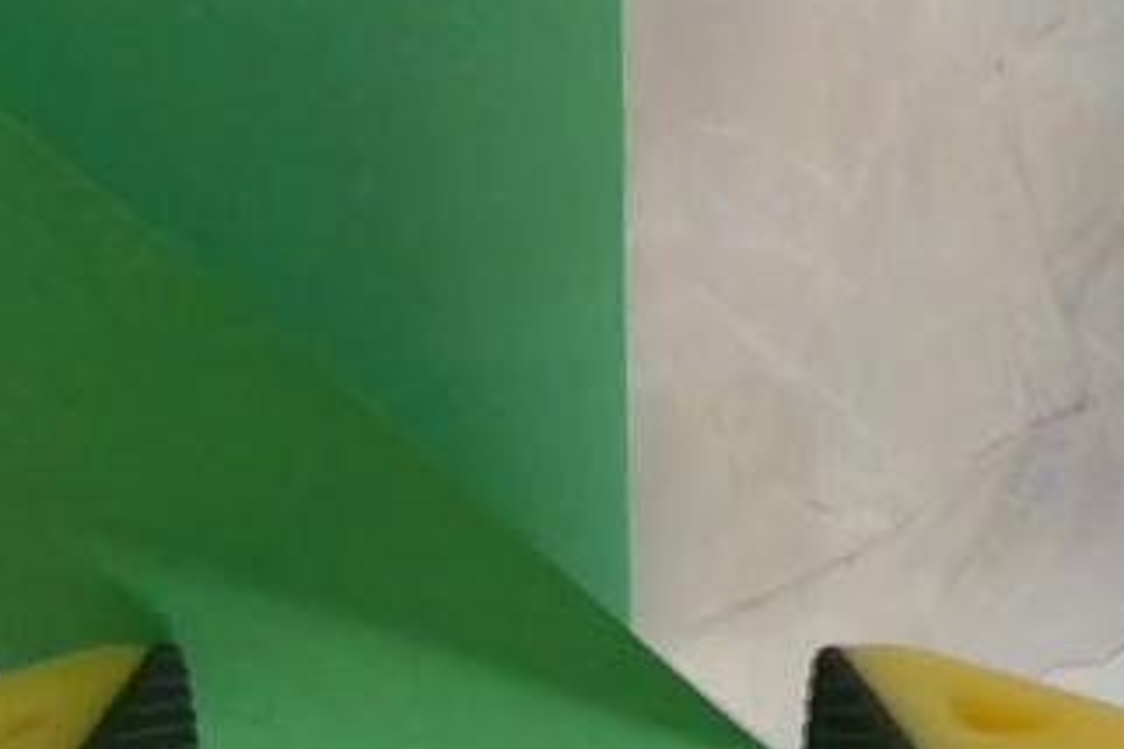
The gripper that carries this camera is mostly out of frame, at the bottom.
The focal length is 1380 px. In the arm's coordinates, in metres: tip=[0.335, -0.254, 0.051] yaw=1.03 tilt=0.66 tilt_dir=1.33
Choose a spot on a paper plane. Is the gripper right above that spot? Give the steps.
Paper plane: at (264, 264)
Spot straight below the gripper: (468, 693)
Gap right in the picture ≈ -0.002 m
Gap up in the picture ≈ 0.025 m
Picture right, in the arm's axes = (cos(yaw), sin(yaw)) = (cos(1.03), sin(1.03)) = (0.515, 0.857)
Picture up, in the arm's axes = (-sin(yaw), cos(yaw)) = (-0.857, 0.515)
Move = gap right × picture right + gap up × picture up = -0.002 × (0.515, 0.857) + 0.025 × (-0.857, 0.515) = (-0.022, 0.011) m
New position = tip + move = (0.335, -0.254) + (-0.022, 0.011) = (0.313, -0.243) m
Length of the move = √((-0.022)² + 0.011²) = 0.025 m
Lined up (within 0.02 m)? 0.025 ≥ 0.02, so no
